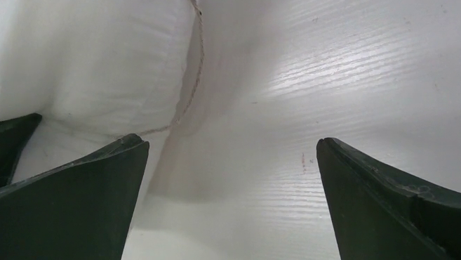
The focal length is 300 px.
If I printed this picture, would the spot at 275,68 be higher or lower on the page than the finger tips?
higher

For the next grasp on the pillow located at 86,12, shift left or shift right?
left

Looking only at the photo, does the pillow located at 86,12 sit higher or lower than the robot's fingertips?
higher

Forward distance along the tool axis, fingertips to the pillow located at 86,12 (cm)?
8.3 cm

